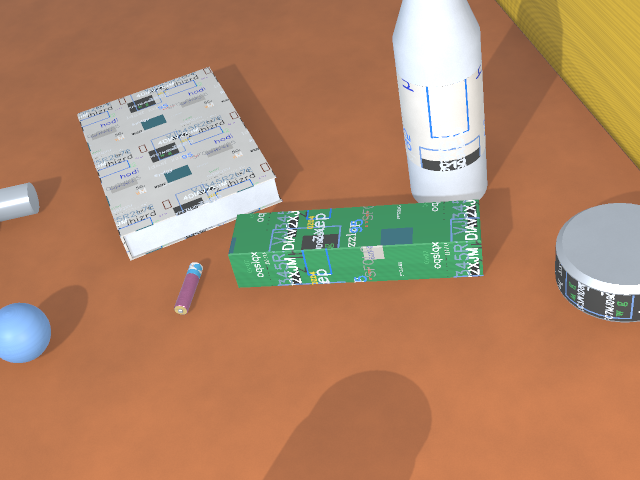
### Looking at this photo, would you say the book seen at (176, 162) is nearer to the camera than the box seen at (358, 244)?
No

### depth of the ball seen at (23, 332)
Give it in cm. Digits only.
62.3

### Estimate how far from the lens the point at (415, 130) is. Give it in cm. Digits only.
65.0

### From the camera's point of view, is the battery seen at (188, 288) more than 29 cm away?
Yes

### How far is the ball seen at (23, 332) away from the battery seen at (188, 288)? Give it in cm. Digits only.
11.9

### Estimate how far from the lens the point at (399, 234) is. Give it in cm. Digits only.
63.1

